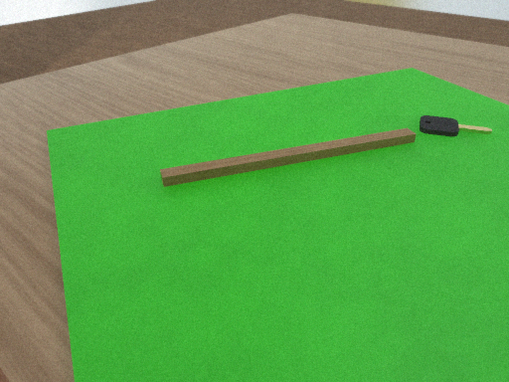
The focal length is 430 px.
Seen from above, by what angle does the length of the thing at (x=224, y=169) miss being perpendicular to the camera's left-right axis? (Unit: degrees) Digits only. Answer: 72
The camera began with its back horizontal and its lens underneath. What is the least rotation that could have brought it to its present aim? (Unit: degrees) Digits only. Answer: 57
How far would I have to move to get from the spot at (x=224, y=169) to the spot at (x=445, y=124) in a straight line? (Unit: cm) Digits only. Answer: 17
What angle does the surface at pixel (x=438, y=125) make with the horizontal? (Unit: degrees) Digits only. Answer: 1
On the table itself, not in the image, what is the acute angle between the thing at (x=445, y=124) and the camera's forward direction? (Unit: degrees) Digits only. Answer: 71
